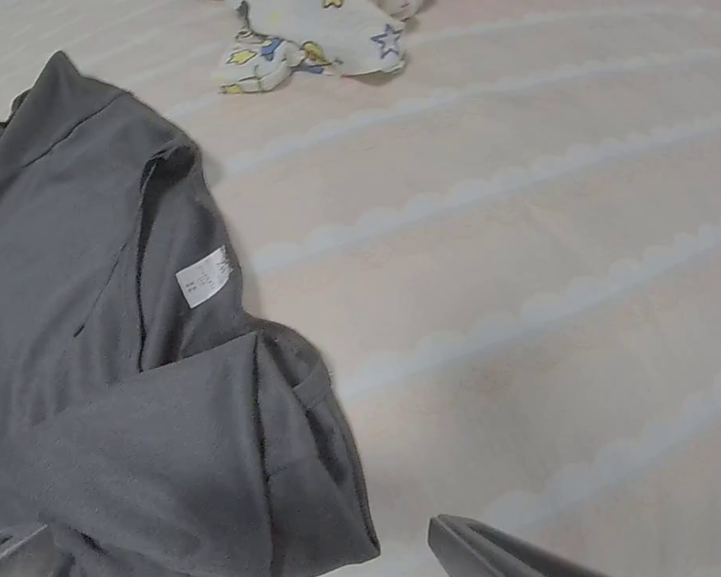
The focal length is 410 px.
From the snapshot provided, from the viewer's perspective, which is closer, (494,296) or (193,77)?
(494,296)

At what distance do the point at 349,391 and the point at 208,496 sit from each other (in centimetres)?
7.6

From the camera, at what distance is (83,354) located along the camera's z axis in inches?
7.17

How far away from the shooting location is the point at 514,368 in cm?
19.0

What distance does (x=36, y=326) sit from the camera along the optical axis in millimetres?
188

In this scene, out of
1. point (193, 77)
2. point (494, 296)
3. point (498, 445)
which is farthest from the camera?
point (193, 77)

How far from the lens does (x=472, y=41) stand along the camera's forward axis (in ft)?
1.04

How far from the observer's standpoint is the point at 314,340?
194 millimetres

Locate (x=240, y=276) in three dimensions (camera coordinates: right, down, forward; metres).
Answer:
(-0.059, -0.007, 0.201)

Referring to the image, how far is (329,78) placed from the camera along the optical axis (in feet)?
0.95

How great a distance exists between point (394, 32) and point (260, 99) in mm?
103

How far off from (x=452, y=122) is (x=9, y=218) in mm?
318

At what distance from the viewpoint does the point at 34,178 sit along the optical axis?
0.794 feet

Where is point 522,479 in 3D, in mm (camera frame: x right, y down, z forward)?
(72, 78, 167)

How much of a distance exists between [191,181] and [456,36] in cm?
24.8

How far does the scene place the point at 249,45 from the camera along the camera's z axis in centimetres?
30.5

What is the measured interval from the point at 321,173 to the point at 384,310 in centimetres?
9.5

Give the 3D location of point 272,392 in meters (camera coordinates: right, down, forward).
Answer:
(-0.034, 0.042, 0.160)

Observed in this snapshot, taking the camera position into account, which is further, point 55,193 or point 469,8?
point 469,8

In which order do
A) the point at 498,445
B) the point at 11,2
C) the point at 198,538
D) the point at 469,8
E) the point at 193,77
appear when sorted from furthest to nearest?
1. the point at 11,2
2. the point at 469,8
3. the point at 193,77
4. the point at 498,445
5. the point at 198,538

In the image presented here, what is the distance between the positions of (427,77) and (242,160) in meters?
0.15

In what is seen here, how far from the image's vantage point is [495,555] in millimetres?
73

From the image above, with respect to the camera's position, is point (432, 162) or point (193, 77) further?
point (193, 77)
